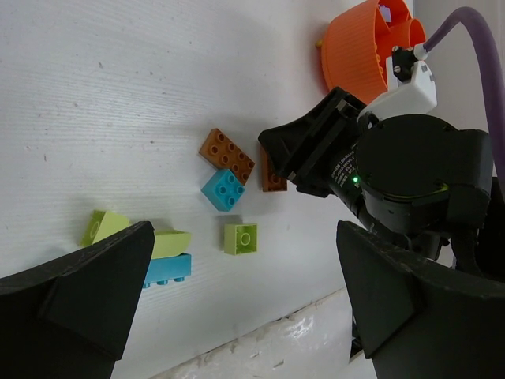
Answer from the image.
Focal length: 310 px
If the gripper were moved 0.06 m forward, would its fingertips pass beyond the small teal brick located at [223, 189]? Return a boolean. false
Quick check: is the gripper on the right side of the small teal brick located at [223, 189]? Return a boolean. true
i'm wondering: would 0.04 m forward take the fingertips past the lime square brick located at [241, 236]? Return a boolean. false
